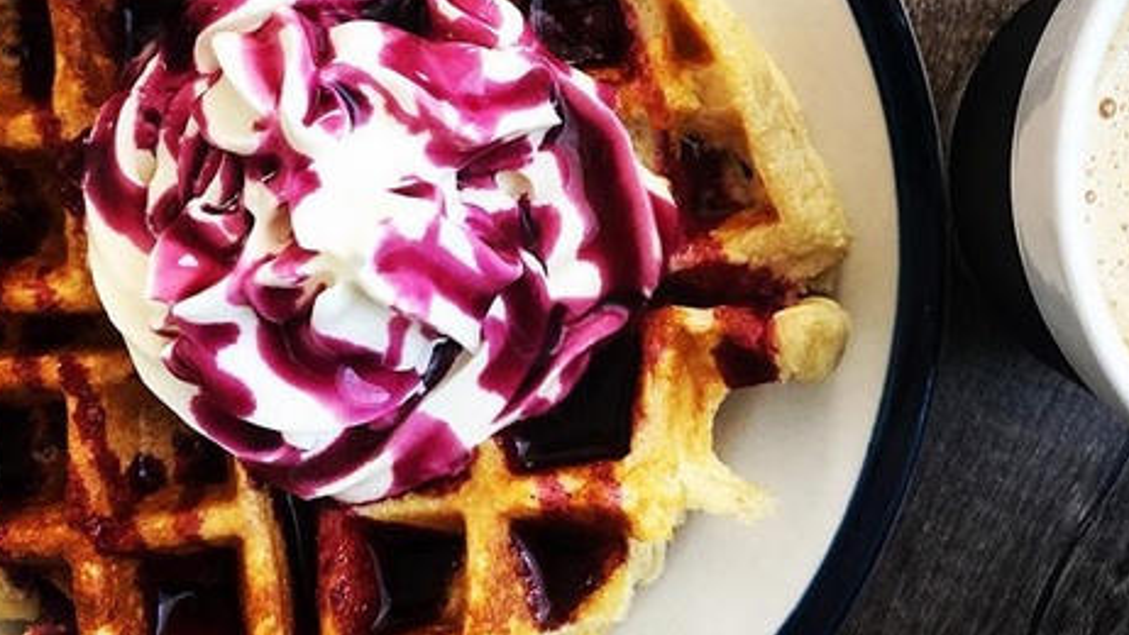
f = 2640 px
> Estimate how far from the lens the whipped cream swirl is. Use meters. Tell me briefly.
Roughly 0.431 m from the viewpoint.
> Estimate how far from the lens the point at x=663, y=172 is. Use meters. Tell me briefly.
Roughly 0.472 m from the viewpoint.
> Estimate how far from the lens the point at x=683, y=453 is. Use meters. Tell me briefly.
Roughly 0.468 m from the viewpoint.
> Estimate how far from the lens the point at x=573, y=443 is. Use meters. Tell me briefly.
Roughly 0.479 m from the viewpoint.
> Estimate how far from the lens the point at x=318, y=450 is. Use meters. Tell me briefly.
Roughly 0.458 m from the viewpoint.
